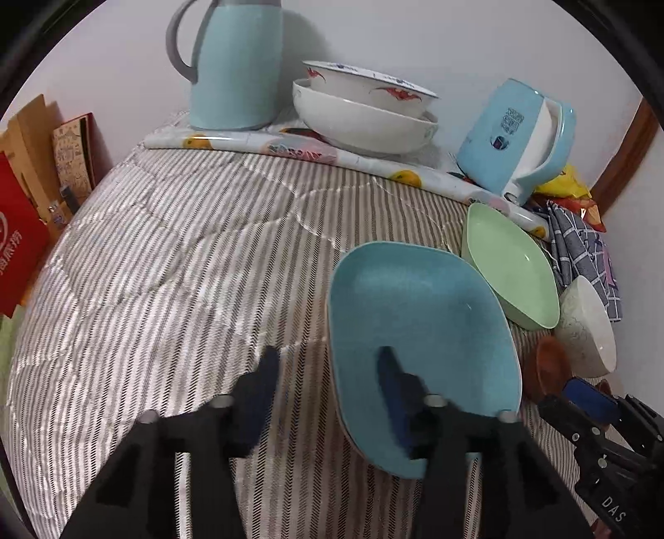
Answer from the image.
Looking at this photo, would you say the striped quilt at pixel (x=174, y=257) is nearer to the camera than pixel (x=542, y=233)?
yes

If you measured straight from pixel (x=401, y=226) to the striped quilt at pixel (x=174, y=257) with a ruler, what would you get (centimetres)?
20.1cm

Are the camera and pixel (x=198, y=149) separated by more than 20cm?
yes

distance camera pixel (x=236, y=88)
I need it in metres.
0.223m

